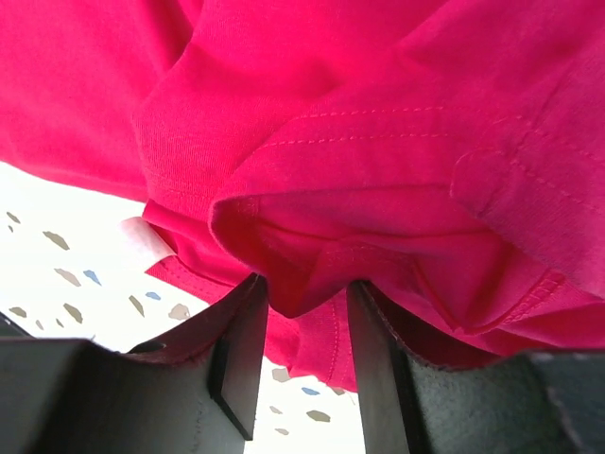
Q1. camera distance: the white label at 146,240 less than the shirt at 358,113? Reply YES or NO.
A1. NO

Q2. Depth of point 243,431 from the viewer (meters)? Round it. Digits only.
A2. 0.10

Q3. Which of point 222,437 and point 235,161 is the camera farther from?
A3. point 235,161

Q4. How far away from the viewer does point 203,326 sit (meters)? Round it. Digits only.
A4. 0.09

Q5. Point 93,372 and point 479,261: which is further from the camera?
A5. point 479,261

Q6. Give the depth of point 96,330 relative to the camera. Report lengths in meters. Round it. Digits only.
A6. 0.27

